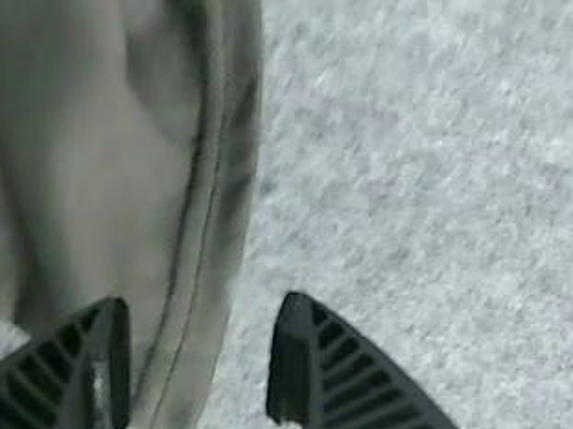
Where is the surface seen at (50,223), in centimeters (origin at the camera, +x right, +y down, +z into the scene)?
(-6.1, 0.2, 21.1)

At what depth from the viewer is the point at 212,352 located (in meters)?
0.254

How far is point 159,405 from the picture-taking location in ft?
0.820

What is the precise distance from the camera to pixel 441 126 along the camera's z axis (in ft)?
0.890

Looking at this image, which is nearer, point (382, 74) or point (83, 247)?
point (83, 247)

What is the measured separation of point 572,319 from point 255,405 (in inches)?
4.19

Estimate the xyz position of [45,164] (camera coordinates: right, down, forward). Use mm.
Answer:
(-61, -13, 208)

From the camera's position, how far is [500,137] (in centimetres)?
27.6

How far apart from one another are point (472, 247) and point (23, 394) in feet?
0.634

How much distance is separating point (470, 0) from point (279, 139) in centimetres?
7.7

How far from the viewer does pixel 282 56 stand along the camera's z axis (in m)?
0.260

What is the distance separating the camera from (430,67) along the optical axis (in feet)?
0.886

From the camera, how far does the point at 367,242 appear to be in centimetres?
26.7

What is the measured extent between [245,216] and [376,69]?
6.3 cm

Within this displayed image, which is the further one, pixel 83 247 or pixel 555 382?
pixel 555 382

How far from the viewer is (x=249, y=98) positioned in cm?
24.1

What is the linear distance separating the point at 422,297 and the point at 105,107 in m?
0.120

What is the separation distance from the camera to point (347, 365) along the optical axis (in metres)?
0.112

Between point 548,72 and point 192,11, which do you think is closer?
point 192,11

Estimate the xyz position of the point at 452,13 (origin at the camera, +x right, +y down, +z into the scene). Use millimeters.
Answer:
(53, -65, 271)

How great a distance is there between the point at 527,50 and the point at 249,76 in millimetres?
97
